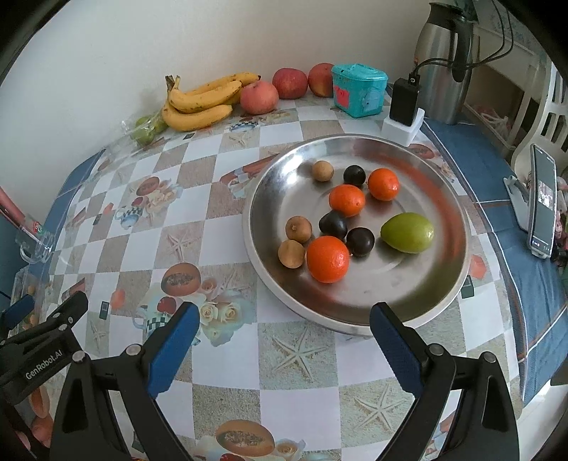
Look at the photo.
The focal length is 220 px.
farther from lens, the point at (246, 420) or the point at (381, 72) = the point at (381, 72)
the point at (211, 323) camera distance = 18.9 cm
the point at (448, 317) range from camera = 15.6 cm
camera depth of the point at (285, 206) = 23.8 cm
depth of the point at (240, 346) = 17.6 cm
